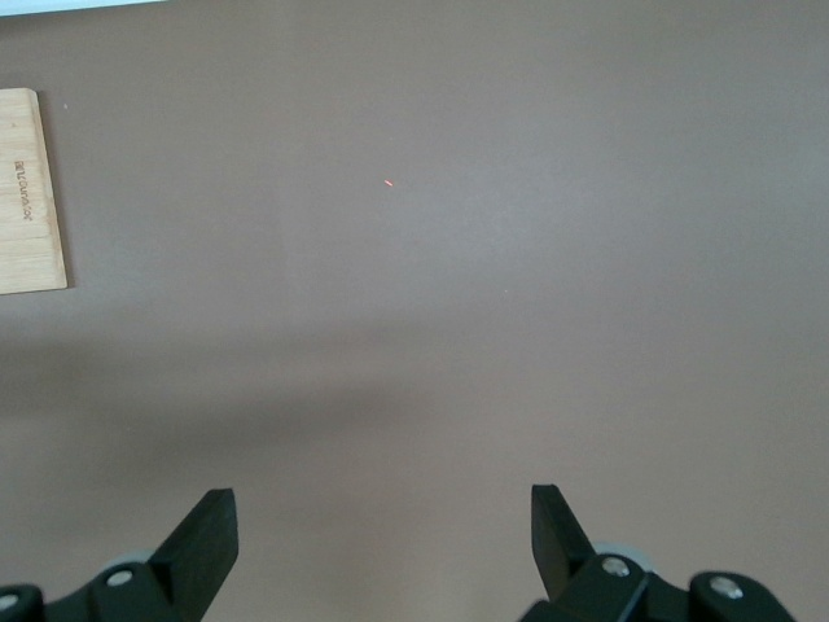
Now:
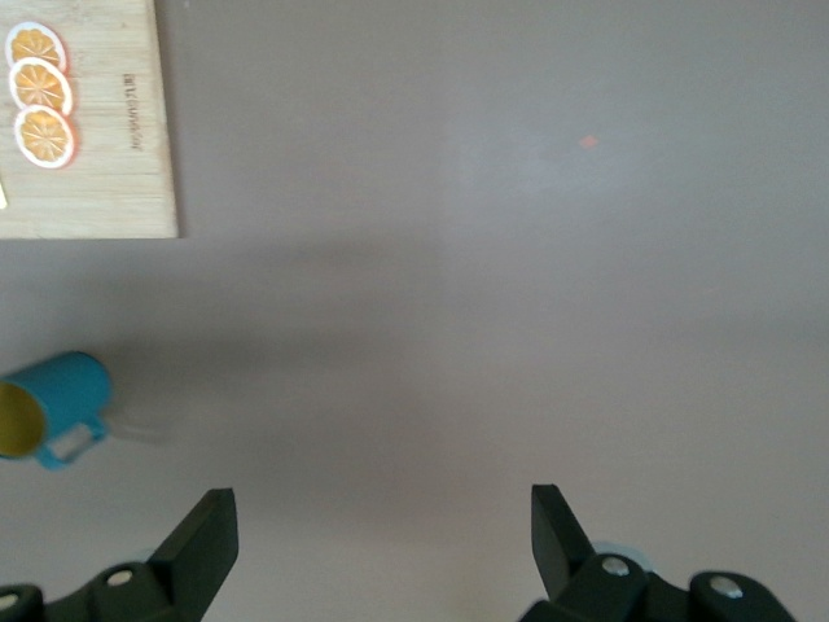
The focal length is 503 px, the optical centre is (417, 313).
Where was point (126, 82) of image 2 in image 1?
[17, 167]
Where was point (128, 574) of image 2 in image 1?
on the gripper
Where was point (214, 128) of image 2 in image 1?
[93, 198]
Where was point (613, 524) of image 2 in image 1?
[458, 501]
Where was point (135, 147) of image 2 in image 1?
[26, 217]
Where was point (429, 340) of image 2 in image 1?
[281, 354]
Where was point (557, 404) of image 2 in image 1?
[394, 399]
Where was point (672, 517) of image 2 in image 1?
[507, 489]
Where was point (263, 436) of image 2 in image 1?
[150, 451]
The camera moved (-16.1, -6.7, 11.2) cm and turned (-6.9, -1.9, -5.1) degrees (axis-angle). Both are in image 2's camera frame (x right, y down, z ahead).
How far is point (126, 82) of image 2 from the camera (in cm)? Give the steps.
In image 1: (17, 167)
Lens distortion: small
With the camera's turn undone = (17, 167) rotated by (6.9, 1.9, 5.1) degrees = (43, 68)
Parallax in x = 43 − 126 = -83 px
Pixels from centre = 43 − 417 = -374 px
Depth = (focal length × move right − pixels from centre × move ahead) / parallax = (503 × (-16.1) − (-374) × 11.2) / (-83) = (-8098.3 − (-4188.8)) / (-83) = -3909.5 / (-83) = 47.1 cm
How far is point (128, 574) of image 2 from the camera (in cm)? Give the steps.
In image 1: it moves with the camera, so can't triangulate
Depth ≈ 10.5 cm
